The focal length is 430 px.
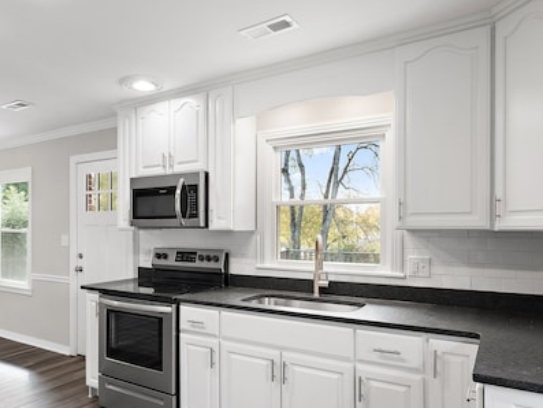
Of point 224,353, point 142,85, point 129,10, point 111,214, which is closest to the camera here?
point 129,10

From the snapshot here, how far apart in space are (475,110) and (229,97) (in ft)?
5.11

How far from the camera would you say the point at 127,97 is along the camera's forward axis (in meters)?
3.51

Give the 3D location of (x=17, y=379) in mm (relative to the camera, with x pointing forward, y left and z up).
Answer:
(3607, 2271, -1567)

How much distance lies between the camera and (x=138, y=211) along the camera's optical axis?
11.1ft

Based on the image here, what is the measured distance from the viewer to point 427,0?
2.17 m

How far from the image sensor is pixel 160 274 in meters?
3.56

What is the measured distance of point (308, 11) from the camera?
2.23m

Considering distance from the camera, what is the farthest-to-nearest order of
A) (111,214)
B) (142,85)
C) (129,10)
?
1. (111,214)
2. (142,85)
3. (129,10)

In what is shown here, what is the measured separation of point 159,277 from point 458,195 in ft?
7.83

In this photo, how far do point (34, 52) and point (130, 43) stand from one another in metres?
0.62

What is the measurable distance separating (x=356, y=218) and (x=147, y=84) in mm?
1775

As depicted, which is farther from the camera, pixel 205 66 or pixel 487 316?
pixel 205 66

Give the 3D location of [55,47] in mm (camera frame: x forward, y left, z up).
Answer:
(2509, 1278, 921)

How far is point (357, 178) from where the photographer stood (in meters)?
3.02

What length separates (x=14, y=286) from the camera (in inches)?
193

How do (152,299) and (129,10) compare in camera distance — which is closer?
(129,10)

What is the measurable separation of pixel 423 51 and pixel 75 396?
3.46 metres

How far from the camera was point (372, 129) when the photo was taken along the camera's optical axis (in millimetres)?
2913

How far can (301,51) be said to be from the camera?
2.69 m

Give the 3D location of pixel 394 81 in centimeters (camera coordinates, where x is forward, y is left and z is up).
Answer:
(251, -68, 68)

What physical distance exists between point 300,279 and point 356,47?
1.52 metres

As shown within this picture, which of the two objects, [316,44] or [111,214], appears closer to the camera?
[316,44]
